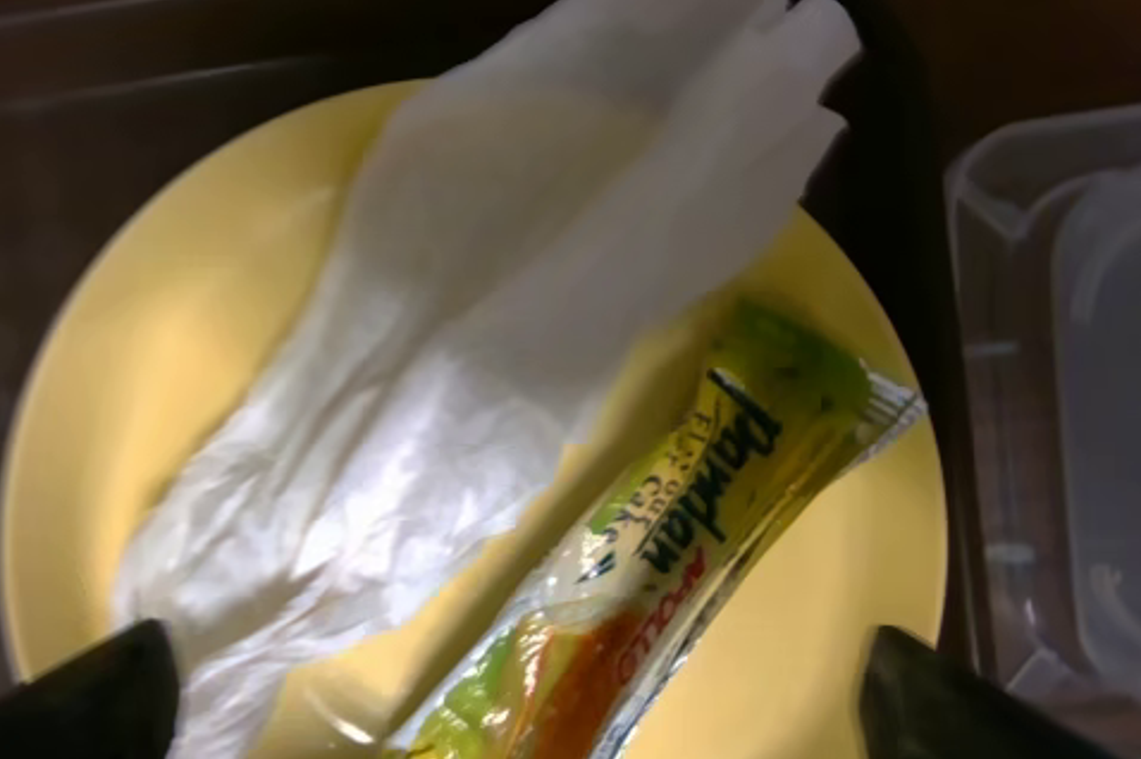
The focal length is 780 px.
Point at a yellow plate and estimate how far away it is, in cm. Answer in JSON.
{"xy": [256, 299], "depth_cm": 16.6}
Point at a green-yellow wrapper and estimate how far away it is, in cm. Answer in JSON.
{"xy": [660, 559], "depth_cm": 15.7}
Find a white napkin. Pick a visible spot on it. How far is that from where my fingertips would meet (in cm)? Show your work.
Where the fingertips would meet: pixel (507, 696), depth ≈ 9.5 cm
White napkin: pixel (471, 299), depth ≈ 14.5 cm
Forward = object depth - fingertip depth = 14.5 - 9.5 = 5.0 cm
Right of the fingertips ≈ -0.7 cm
Down from the fingertips ≈ -5.6 cm
Distance = sqrt(forward^2 + right^2 + down^2) = sqrt(5.0^2 + (-0.7)^2 + (-5.6)^2) = 7.5 cm
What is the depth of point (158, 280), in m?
0.160
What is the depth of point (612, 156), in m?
0.138
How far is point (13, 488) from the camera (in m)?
0.151
